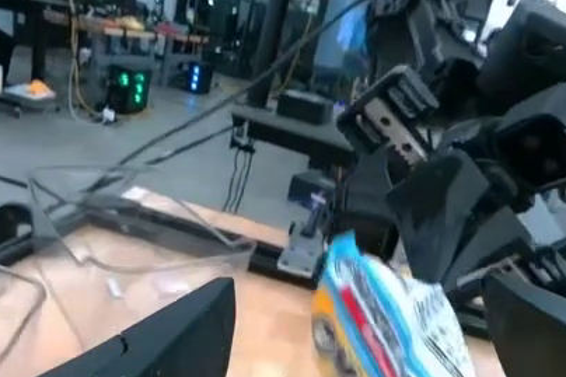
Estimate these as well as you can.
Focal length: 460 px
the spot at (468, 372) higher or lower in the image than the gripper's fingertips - Lower.
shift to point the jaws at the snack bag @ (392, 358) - Right 1 inch / down 3 inches.
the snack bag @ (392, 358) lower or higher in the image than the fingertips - Lower.
